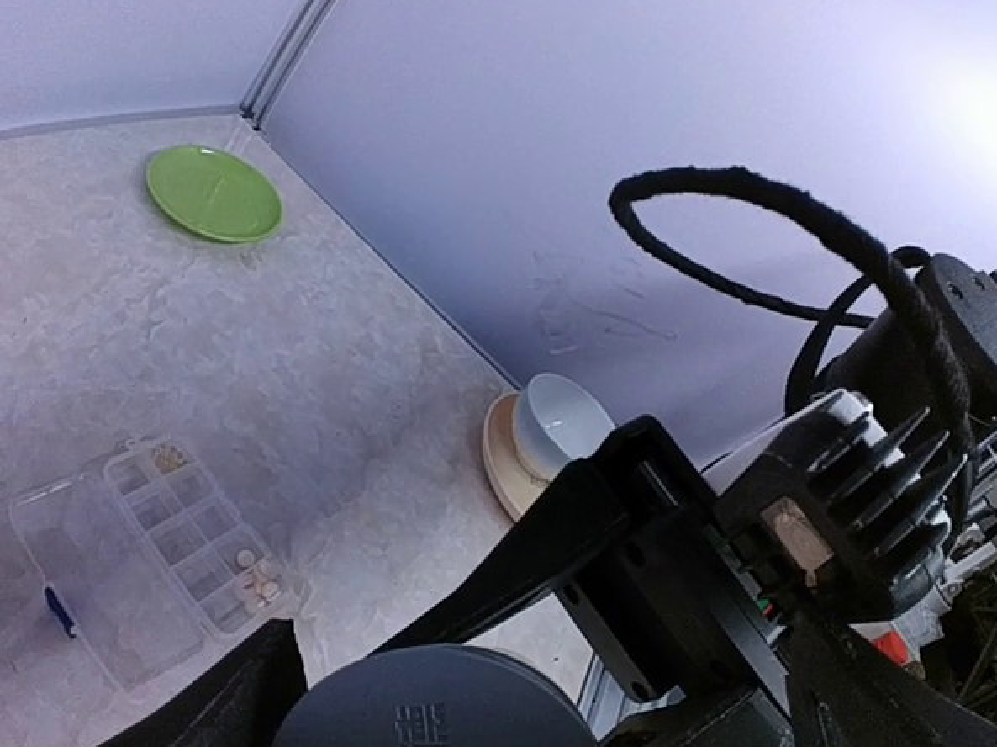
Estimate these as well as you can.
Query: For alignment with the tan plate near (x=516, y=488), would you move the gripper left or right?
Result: left
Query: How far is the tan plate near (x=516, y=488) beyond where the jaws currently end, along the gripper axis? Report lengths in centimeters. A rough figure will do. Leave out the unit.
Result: 36
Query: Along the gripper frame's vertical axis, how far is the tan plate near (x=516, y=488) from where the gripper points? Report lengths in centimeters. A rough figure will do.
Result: 25 down
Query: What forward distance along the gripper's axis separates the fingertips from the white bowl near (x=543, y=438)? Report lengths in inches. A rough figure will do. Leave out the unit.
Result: 15
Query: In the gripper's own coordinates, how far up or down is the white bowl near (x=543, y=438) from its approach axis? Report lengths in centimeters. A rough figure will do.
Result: 21 down
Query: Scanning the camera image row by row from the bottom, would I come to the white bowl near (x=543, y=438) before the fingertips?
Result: no
